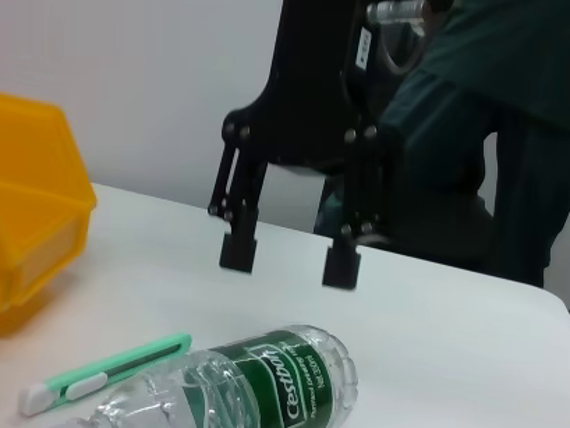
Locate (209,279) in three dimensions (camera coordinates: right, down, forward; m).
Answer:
(-0.058, 0.050, 0.647)

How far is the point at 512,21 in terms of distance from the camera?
1.487m

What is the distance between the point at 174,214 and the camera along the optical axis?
785mm

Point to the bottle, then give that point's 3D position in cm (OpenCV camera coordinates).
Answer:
(212, 425), at (-3.2, 9.3, 37.0)

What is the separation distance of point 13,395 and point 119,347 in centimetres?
8.6

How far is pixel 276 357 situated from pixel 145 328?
0.527 feet

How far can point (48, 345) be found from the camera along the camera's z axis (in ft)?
1.632

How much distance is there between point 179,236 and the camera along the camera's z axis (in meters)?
0.727

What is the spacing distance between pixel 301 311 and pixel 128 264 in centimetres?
13.7

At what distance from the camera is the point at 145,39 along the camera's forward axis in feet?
2.672

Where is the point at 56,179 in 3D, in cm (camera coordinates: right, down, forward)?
(-15.6, -2.4, 57.0)

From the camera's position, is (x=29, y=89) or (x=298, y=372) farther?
(x=29, y=89)

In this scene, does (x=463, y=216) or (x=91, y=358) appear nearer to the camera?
(x=91, y=358)

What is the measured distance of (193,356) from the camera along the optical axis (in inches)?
15.58

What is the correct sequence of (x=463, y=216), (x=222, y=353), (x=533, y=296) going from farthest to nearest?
(x=463, y=216)
(x=533, y=296)
(x=222, y=353)

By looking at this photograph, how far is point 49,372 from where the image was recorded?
466mm

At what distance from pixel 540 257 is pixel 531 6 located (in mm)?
452

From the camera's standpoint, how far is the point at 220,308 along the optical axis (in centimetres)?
60.0
